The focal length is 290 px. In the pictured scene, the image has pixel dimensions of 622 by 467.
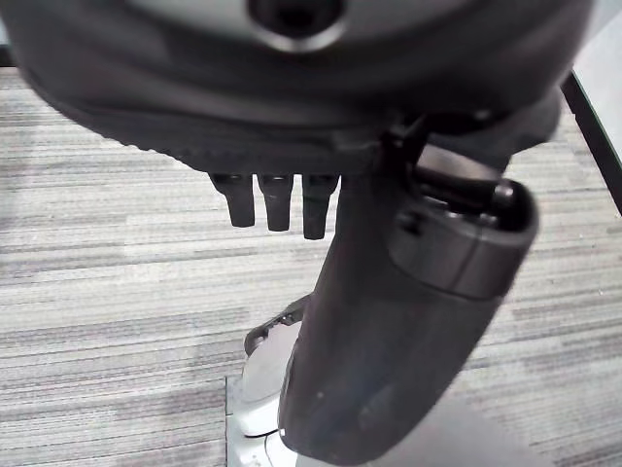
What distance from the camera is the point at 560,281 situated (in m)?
0.727

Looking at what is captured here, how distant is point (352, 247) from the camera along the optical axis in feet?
0.257

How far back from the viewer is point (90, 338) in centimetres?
52.1

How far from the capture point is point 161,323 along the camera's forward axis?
21.61 inches

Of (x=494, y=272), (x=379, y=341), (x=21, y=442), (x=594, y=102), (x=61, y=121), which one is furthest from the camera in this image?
(x=594, y=102)

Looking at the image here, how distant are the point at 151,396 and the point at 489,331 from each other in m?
0.699

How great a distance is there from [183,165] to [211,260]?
0.244 meters

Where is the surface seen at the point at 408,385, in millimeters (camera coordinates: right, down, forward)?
(30, 45, 91)

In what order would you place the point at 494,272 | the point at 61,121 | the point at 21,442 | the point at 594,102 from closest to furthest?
the point at 494,272, the point at 21,442, the point at 61,121, the point at 594,102

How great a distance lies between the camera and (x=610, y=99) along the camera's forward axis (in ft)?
2.737

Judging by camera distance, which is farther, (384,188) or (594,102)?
(594,102)

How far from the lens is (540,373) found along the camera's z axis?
638mm

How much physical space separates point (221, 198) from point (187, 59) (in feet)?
2.136

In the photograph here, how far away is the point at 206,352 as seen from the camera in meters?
0.545

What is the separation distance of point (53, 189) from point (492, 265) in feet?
2.647

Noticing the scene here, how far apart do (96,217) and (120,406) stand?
369 mm

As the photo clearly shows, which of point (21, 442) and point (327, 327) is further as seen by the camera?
point (21, 442)

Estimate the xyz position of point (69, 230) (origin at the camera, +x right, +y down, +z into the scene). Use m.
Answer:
(-0.489, -0.026, 0.583)

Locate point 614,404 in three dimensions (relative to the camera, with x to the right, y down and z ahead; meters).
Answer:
(0.685, 0.365, 0.639)

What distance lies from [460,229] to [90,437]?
2.126ft

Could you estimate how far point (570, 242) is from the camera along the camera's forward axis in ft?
2.536

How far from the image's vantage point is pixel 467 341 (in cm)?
7.9

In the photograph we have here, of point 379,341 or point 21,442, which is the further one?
point 21,442
